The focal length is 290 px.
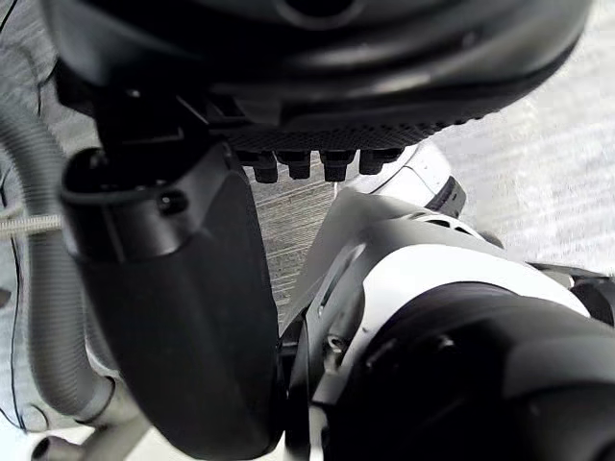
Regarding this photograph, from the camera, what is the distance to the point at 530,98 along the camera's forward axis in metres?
0.517

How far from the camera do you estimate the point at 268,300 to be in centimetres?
6.9

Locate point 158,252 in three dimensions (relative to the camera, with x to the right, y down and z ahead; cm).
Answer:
(-2.4, 0.3, 4.5)

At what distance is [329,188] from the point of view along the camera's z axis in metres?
0.603

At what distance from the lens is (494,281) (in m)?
0.083

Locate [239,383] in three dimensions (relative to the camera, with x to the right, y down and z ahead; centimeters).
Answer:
(-1.5, 3.1, 6.2)

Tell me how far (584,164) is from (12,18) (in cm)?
125.5

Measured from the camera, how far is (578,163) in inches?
20.75

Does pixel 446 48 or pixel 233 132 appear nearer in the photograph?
pixel 446 48

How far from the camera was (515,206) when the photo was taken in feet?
1.823

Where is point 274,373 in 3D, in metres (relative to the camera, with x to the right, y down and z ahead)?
(-0.009, 0.034, 0.071)

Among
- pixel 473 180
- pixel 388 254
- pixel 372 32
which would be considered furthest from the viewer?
pixel 473 180

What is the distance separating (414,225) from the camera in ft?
0.348

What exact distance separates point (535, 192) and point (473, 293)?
0.609 m

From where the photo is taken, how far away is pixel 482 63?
47mm

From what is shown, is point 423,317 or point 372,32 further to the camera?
point 423,317

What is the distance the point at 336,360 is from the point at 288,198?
1.843 feet

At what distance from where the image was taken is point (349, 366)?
2.81 inches

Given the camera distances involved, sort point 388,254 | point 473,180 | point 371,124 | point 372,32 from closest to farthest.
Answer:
point 372,32 → point 371,124 → point 388,254 → point 473,180

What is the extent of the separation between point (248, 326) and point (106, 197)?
0.115 feet

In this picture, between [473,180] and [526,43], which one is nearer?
[526,43]

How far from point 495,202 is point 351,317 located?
1.954 feet
